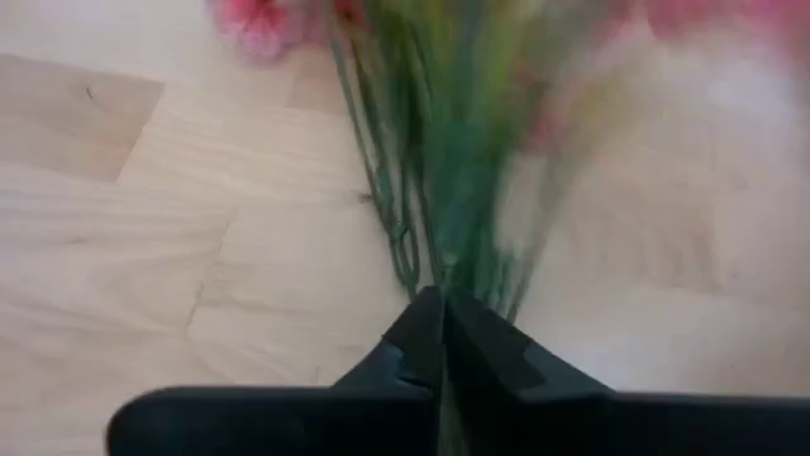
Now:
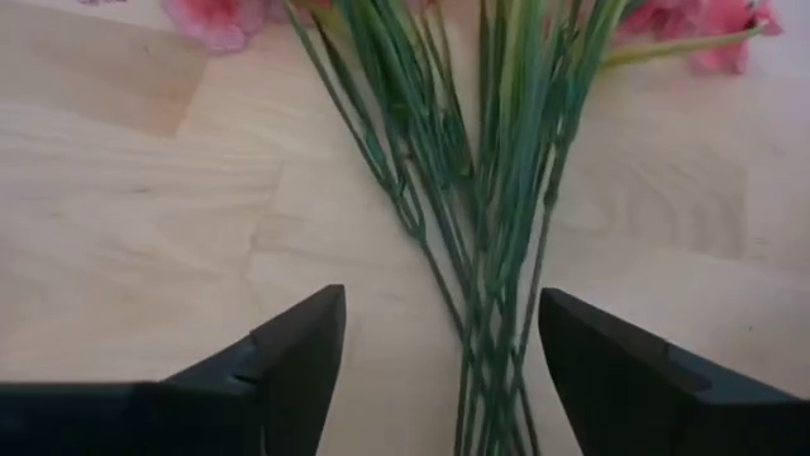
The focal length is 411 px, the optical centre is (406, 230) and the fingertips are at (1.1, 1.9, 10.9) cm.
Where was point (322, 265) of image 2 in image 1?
[277, 318]
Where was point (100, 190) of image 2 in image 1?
[29, 243]
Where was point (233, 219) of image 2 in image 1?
[177, 270]
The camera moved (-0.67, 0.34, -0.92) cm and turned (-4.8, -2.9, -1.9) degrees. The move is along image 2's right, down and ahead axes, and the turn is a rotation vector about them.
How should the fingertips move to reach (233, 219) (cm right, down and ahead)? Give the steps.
Match in image 1: (177, 270)
Lens distortion: small
Without the rotation = (177, 270) rotated by (4.8, 2.9, 1.9) degrees = (204, 228)
Disparity in x = 204 - 233 = -29 px
Pixels from centre = 204 - 406 = -202 px
Depth = (focal length * move right - pixels from centre * move ahead) / disparity = (411 * (-0.67) - (-202) * (-0.92)) / (-29) = (-275.37 - 185.84) / (-29) = -461.21 / (-29) = 15.9 cm
Right of the camera = (x - centre x) * depth / focal length = (233 - 406) * 15.9 / 411 = -6.7 cm
Down from the camera = (y - centre y) * depth / focal length = (219 - 230) * 15.9 / 411 = -0.4 cm
Offset = (right, down, depth) - fingertips = (-6.7, -0.4, 15.9) - (1.1, 1.9, 10.9) = (-7.8, -2.3, 5.0) cm
Would closing now pinch that exact spot? no
